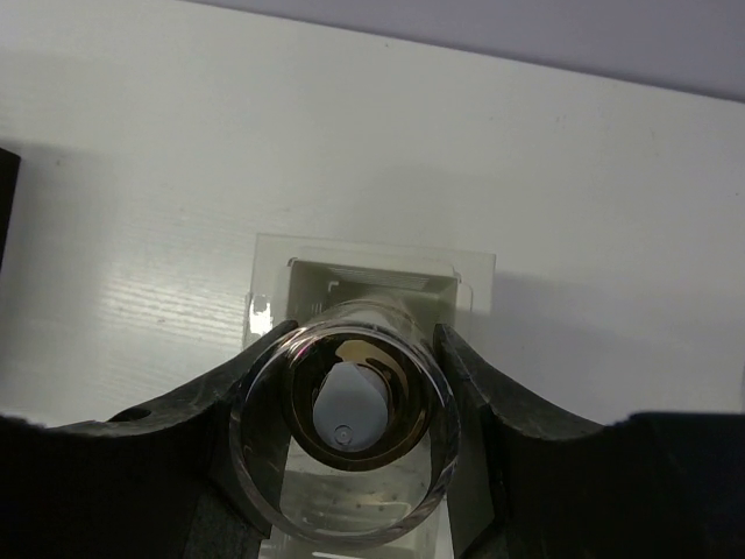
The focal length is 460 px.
Q1. How far is the gold-capped bottle from my fingertips?
A. 13 millimeters
B. 26 millimeters
C. 51 millimeters
A1. C. 51 millimeters

